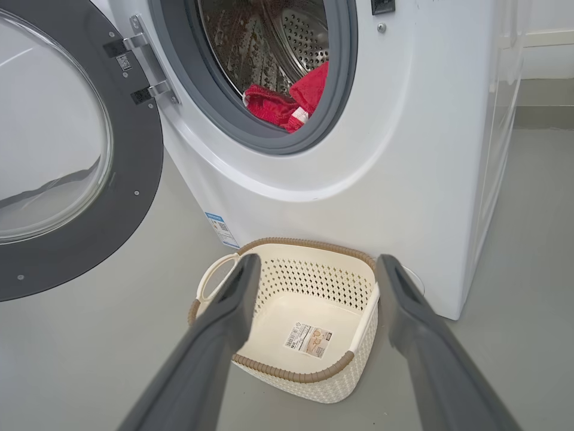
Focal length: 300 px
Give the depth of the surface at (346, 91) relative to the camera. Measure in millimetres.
The surface at (346, 91) sits about 333 mm away.
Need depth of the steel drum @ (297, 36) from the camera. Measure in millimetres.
Around 674 mm.
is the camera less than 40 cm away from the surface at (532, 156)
No.
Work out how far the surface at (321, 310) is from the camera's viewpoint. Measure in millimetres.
The surface at (321, 310) sits about 558 mm away.
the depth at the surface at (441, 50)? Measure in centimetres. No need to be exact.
The surface at (441, 50) sits about 23 cm away.
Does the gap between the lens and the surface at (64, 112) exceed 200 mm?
Yes.
